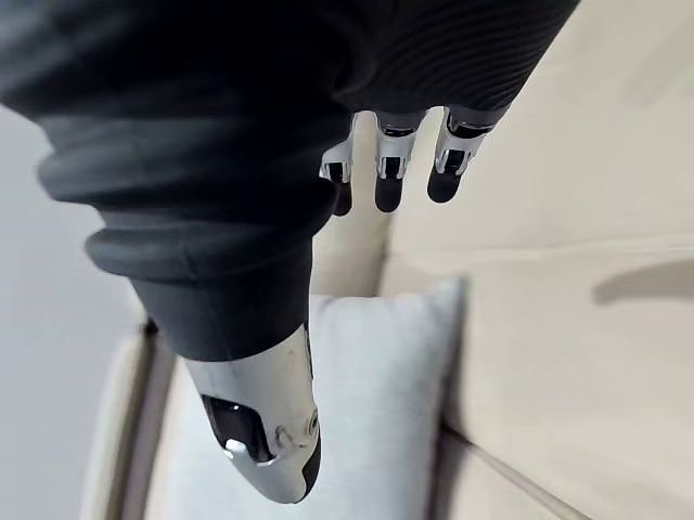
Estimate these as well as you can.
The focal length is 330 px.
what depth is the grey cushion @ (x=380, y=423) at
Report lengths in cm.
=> The camera is 35.1 centimeters from the grey cushion @ (x=380, y=423).
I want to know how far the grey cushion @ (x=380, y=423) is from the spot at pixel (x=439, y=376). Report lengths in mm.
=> Best guess: 83 millimeters.
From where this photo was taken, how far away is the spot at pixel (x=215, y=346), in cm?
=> Looks like 6.7 centimeters.
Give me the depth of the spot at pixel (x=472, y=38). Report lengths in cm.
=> The camera is 6.7 centimeters from the spot at pixel (x=472, y=38).
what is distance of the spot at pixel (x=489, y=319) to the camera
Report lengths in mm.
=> 329 millimeters or so.
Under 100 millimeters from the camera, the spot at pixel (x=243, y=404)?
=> yes
